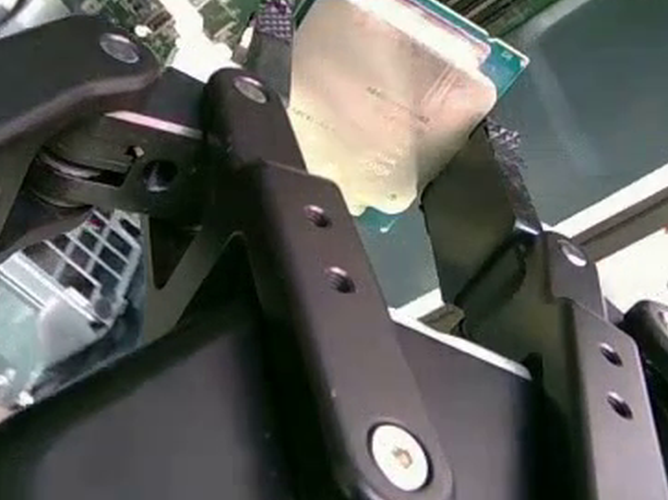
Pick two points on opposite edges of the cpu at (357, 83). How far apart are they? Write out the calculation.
Actual size ~ 4.1 cm
Edge pixels: (292, 43), (460, 147)
Apparent size = sqrt((460 - 292)**2 + (147 - 43)**2) = 198 px
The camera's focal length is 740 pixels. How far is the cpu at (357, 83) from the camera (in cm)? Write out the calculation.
Depth = focal length * actual size / apparent size = 740 * 4.1 / 198 = 15.3 cm
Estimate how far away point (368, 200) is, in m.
0.16
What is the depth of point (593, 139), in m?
0.25
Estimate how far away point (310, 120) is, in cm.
14.8
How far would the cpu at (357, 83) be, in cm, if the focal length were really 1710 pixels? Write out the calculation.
Depth = focal length * actual size / apparent size = 1710 * 4.1 / 198 = 35.4 cm
